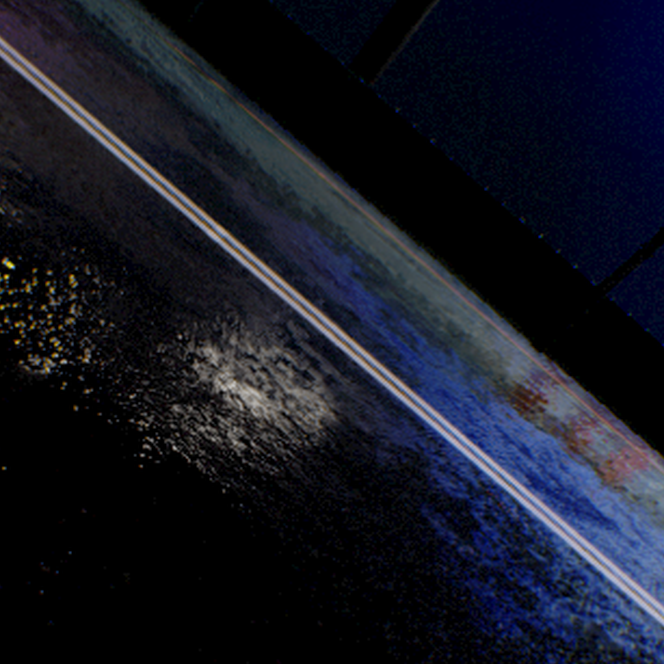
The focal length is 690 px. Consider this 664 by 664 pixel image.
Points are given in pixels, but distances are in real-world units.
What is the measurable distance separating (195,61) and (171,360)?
31.3 feet

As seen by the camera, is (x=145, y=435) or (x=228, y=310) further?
(x=228, y=310)

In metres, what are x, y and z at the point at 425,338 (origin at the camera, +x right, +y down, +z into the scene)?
(0.98, 0.13, 8.21)

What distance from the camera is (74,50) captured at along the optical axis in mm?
7285

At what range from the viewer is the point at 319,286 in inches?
270

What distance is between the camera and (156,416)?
10.5 ft

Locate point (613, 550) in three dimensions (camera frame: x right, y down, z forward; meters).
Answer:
(2.59, 2.11, 6.91)

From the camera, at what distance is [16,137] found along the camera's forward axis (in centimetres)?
457

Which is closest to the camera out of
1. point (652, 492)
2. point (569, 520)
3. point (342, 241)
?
point (569, 520)

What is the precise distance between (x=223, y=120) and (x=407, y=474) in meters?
6.65

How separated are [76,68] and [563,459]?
21.8 feet

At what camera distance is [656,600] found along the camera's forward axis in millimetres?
6639

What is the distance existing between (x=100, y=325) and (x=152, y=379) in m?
0.40

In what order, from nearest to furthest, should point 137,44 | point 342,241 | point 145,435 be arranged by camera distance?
point 145,435
point 342,241
point 137,44

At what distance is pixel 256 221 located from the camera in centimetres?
709

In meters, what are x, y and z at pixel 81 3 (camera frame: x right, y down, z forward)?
(-3.33, -4.24, 9.30)

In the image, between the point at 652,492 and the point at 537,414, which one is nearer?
the point at 537,414

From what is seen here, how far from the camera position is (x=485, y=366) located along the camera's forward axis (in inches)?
366

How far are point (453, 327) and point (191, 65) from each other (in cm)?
585

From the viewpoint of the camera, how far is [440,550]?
168 inches

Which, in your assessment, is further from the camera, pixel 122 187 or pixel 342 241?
pixel 342 241

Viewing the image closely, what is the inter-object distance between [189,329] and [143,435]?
1.26 metres

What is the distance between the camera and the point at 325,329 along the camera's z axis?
236 inches
